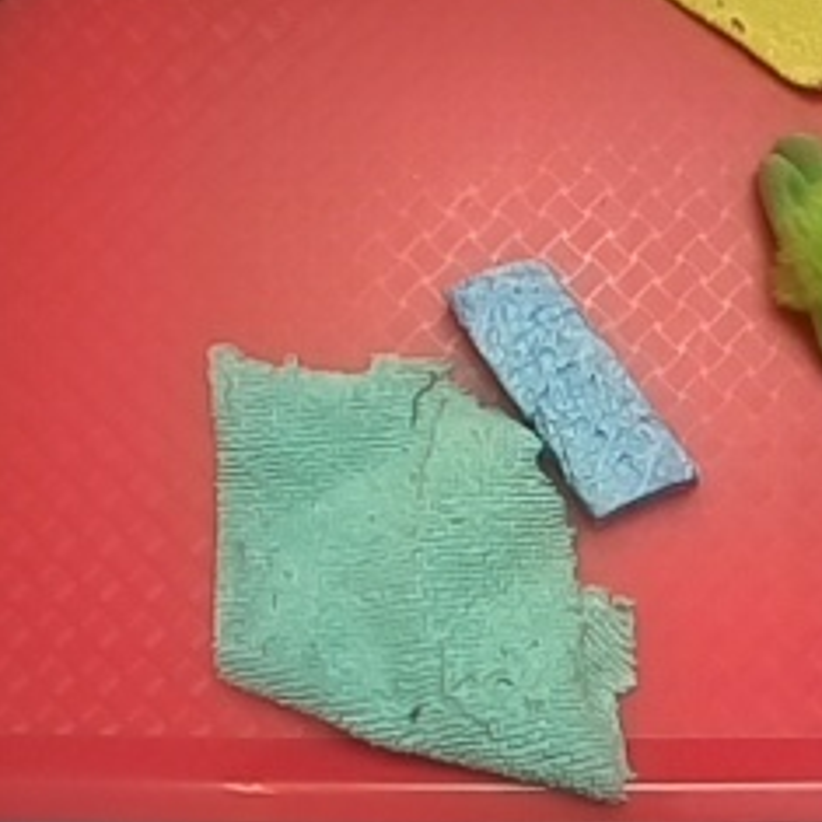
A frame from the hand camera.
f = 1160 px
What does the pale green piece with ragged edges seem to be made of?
It seems to be made of a soft, ribbed fabric.
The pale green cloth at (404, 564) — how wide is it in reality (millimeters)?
Approximately 93 mm.
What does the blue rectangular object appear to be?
It appears to be a sponge.
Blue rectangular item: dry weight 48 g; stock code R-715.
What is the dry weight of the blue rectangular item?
48 g
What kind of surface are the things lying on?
A red, textured plastic-looking surface
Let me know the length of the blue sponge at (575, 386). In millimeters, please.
Approximately 72 mm.
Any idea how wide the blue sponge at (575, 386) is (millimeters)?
Approximately 29 mm.
